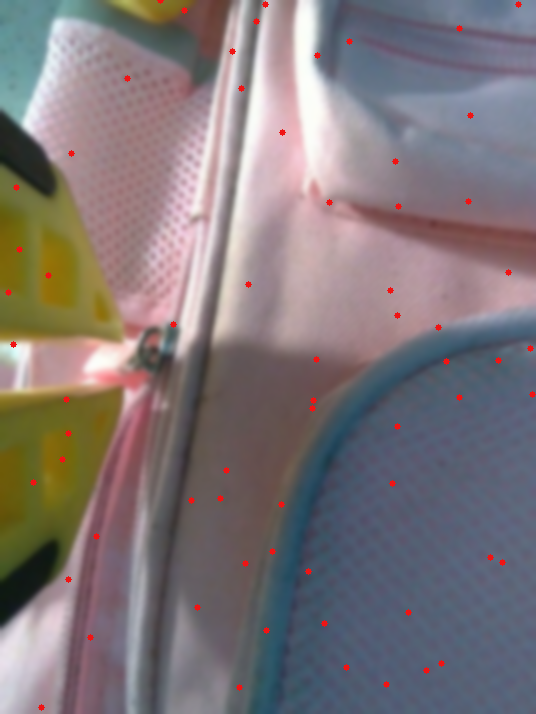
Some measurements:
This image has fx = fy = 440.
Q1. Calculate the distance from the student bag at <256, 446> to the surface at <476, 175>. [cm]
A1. 6.3

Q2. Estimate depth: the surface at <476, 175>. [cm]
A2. 7.6

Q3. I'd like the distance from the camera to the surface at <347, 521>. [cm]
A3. 6.7

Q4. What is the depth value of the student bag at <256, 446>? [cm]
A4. 8.3

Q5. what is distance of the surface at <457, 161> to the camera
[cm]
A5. 7.7

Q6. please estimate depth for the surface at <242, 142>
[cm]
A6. 9.8

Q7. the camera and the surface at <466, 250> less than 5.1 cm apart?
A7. no

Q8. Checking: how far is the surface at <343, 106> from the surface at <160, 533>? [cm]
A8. 8.6

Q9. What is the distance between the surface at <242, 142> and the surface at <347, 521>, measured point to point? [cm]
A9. 8.2

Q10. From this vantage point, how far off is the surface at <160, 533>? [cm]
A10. 8.3

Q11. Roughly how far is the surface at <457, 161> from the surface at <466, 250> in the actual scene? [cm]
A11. 1.6

